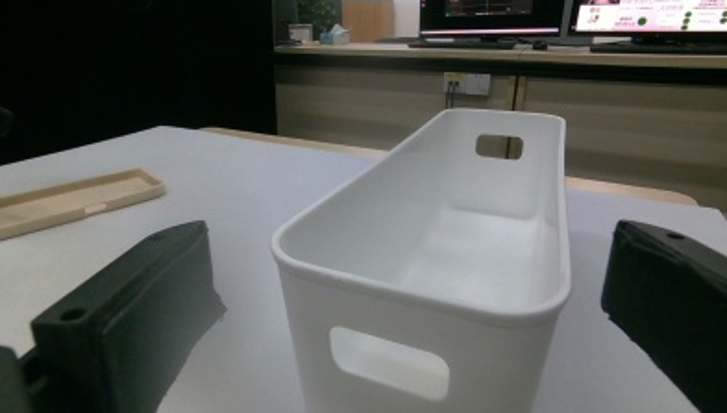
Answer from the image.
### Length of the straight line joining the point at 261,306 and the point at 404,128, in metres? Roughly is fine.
1.5m

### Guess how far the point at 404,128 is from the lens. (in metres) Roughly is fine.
1.7m

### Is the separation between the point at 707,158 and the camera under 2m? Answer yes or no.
Yes

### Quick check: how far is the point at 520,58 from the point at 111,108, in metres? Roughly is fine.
1.4m

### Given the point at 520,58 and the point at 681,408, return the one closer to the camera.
The point at 681,408

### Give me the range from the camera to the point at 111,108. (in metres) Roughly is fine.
1.5m

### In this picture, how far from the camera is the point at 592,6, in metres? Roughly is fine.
1.5m

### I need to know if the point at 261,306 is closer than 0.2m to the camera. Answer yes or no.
No

